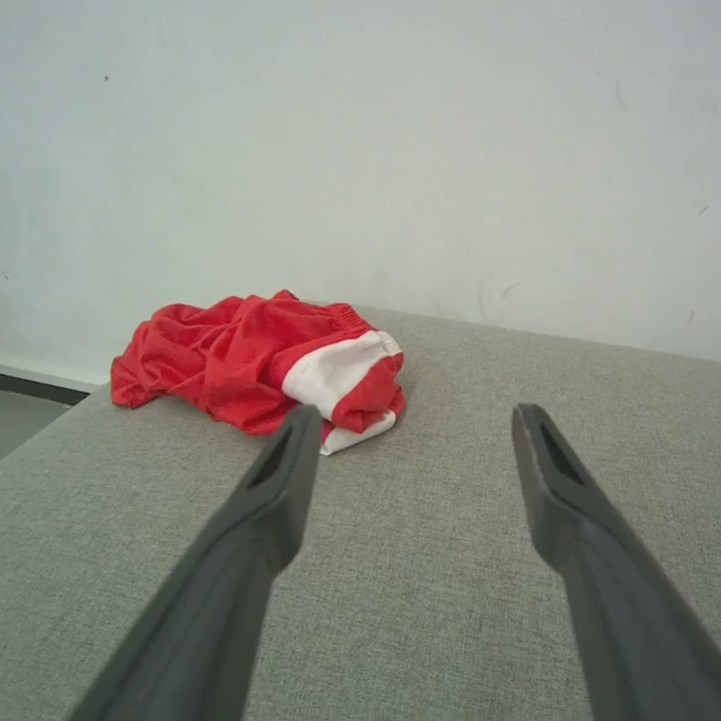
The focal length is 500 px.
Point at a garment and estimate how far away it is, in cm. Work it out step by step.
Location: (257, 353)
Edge pixels: (246, 431), (280, 291)
Span in pixels = √((280 − 246)² + (431 − 291)²) = 144 px
Actual span ≈ 9.8 cm
Depth = focal length × actual span ÷ span in pixels = 500 × 9.8 ÷ 144 = 34.0 cm
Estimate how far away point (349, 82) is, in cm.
58.0
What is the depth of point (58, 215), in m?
0.78
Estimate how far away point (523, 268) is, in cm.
63.9
